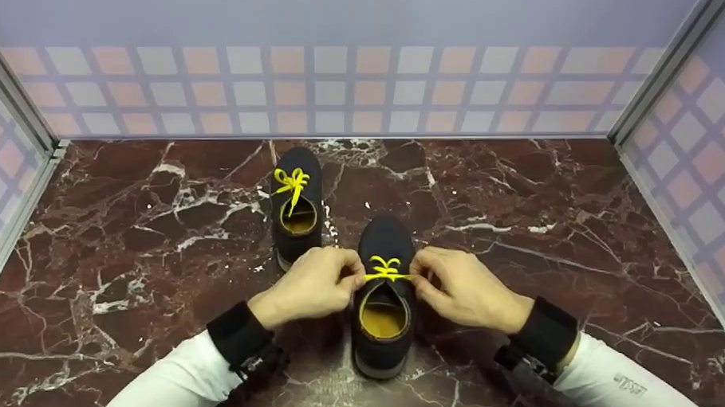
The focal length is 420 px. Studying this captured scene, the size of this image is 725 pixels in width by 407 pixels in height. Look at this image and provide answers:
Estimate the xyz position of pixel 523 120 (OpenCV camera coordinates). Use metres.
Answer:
(0.337, -0.173, 0.922)

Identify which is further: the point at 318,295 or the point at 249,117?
the point at 249,117

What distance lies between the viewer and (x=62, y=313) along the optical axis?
57.9 centimetres

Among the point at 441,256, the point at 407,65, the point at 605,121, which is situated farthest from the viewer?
the point at 605,121

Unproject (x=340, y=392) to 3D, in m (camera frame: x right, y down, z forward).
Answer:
(-0.029, 0.252, 0.543)

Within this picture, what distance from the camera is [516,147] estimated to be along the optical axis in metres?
0.894

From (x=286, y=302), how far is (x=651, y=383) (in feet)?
1.292

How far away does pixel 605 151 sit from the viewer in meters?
0.895

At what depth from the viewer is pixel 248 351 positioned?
1.490 ft

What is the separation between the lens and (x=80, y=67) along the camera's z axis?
73.6 centimetres

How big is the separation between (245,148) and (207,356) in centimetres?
49.0

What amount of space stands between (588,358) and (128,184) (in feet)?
2.495

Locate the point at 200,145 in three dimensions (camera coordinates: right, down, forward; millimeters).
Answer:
(-327, -116, 830)

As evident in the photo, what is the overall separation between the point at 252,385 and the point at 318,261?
0.197m

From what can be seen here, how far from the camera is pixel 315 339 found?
1.920 feet

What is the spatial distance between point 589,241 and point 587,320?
0.156 meters

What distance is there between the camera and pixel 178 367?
0.420 metres

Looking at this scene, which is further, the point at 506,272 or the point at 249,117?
the point at 249,117

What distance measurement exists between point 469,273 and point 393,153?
1.253 ft

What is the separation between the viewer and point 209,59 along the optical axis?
0.756 metres

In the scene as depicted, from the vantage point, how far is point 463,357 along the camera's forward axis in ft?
1.942

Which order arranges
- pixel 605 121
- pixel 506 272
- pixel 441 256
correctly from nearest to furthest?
pixel 441 256
pixel 506 272
pixel 605 121

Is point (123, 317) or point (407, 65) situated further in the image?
point (407, 65)
